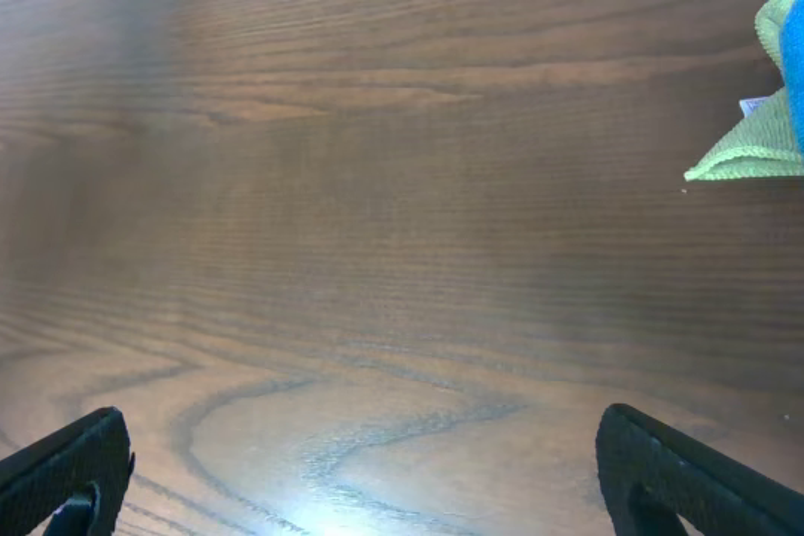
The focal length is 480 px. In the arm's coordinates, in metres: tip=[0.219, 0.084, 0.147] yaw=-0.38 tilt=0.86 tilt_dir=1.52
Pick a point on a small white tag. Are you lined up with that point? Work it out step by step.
Small white tag: at (749, 104)
Where the gripper would land if lowered vertically: (472, 448)
Offset right in the image ≈ 0.148 m
Offset up in the image ≈ 0.159 m
Image right, in the arm's axes = (cos(yaw), sin(yaw)) = (cos(-0.38), sin(-0.38)) = (0.929, -0.371)
Image up, in the arm's axes = (-sin(yaw), cos(yaw)) = (0.371, 0.929)
Move = offset right * image right + offset up * image up = 0.148 * (0.929, -0.371) + 0.159 * (0.371, 0.929) = (0.196, 0.093) m
New position = tip + move = (0.219, 0.084) + (0.196, 0.093) = (0.415, 0.177) m
Distance to move = sqrt(0.196^2 + 0.093^2) = 0.217 m
Lined up (within 0.02 m)? 0.217 >= 0.02, so no
